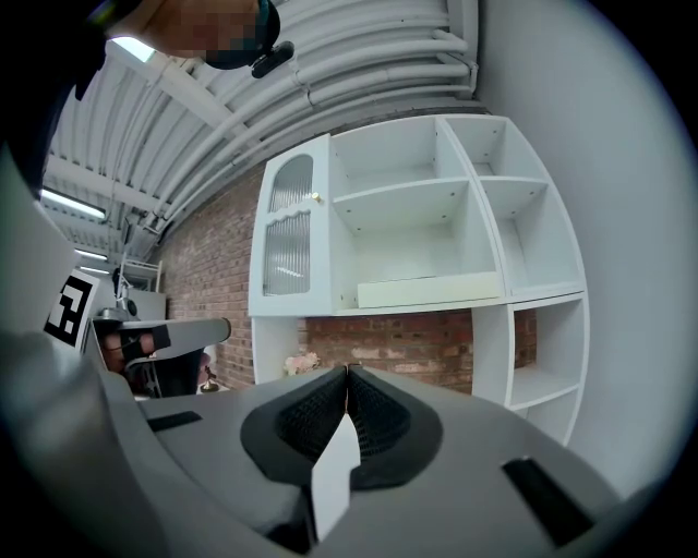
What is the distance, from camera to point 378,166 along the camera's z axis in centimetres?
65.9

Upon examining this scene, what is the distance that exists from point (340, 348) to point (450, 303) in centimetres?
51.2

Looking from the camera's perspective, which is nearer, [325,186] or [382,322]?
[325,186]

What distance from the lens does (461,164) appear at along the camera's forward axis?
1.180 feet

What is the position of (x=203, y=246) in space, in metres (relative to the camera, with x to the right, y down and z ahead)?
(-1.435, -0.310, 1.289)

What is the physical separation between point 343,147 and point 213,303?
4.531 feet

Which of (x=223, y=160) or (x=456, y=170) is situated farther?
(x=223, y=160)

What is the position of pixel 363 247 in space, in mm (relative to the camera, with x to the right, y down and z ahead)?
(57, -124, 663)

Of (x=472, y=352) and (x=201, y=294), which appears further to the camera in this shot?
(x=201, y=294)

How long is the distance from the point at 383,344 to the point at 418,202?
0.534 m

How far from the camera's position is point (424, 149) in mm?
557

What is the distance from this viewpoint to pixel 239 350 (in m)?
0.889

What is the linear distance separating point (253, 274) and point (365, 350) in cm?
51.5

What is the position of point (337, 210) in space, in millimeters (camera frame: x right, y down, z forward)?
(-38, -209, 487)

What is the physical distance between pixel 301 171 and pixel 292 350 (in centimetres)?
69.3

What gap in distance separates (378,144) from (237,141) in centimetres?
119.5

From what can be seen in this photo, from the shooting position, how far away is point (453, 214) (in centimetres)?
50.8

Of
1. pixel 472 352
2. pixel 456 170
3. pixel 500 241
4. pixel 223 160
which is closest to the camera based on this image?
pixel 500 241

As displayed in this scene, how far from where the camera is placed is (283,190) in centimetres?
52.1

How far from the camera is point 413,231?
1.985ft

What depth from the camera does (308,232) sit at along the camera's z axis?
0.443 m

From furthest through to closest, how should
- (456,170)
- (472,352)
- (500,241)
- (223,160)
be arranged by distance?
(223,160), (472,352), (456,170), (500,241)

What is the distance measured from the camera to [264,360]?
19.30 inches
